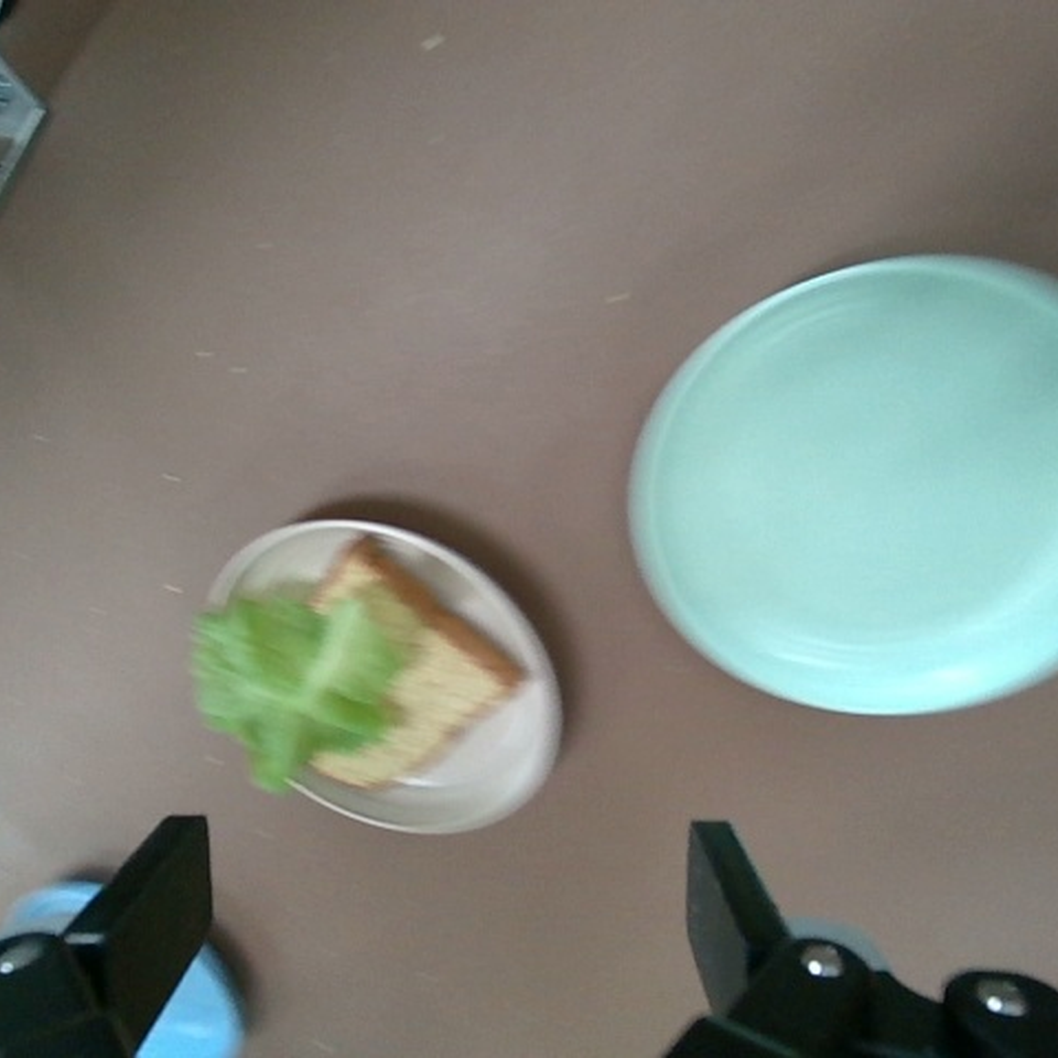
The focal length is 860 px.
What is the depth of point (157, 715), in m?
0.553
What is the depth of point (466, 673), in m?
0.440
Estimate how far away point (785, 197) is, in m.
0.329
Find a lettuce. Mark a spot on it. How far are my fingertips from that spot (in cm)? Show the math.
Where the fingertips would meet: pixel (458, 843), depth ≈ 16.4 cm
Lettuce: pixel (296, 677), depth ≈ 44.8 cm
Ahead = object depth − fingertip depth = 44.8 − 16.4 = 28.4 cm
Right of the fingertips ≈ -10.4 cm
Down from the fingertips ≈ 1.7 cm
Straight-line distance = √(ahead² + right² + down²) = √(28.4² + (-10.4)² + 1.7²) = 30.3 cm
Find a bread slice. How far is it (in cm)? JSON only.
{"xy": [457, 673], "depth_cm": 44.2}
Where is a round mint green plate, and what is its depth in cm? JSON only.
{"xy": [909, 483], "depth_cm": 35.5}
